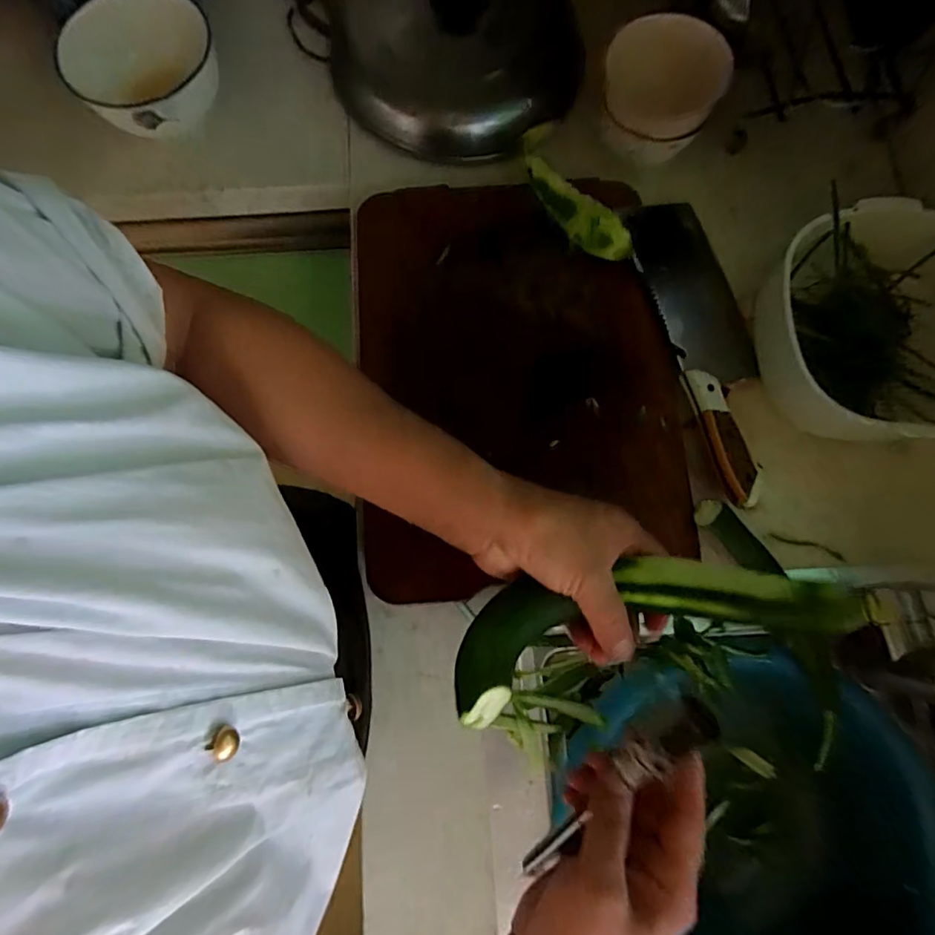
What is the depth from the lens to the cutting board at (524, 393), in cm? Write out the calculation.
Opposite edges: (470, 186), (470, 597)
True span across the line of sight ≈ 37.8 cm
Apparent span = 597 - 186 = 411 px
Focal length ≈ 530 px
Depth = focal length · true span / apparent span = 530 · 37.8 / 411 = 48.7 cm
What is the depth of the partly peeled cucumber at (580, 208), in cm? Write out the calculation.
Opposite edges: (527, 175), (633, 254)
True span across the line of sight ≈ 12.3 cm
Apparent span = √((633 - 527)² + (254 - 175)²) = 132 px
Depth = focal length · true span / apparent span = 530 · 12.3 / 132 = 49.4 cm
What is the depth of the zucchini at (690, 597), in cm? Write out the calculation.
Opposite edges: (454, 695), (853, 591)
True span across the line of sight ≈ 21.0 cm
Apparent span = √((853 - 454)² + (695 - 591)²) = 412 px
Depth = focal length · true span / apparent span = 530 · 21.0 / 412 = 27.0 cm
